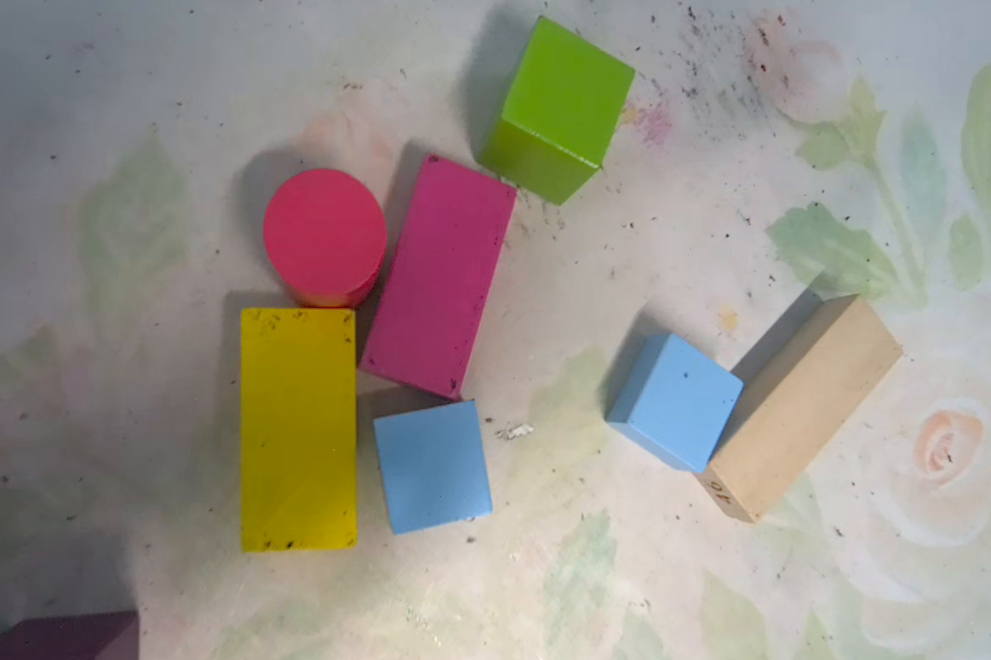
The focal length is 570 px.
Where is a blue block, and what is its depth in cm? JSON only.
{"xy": [676, 398], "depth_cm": 16.7}
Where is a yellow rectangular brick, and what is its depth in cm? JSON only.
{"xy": [296, 341], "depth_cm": 14.7}
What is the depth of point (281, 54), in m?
0.164
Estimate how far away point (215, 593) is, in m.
0.155
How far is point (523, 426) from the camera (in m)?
0.173
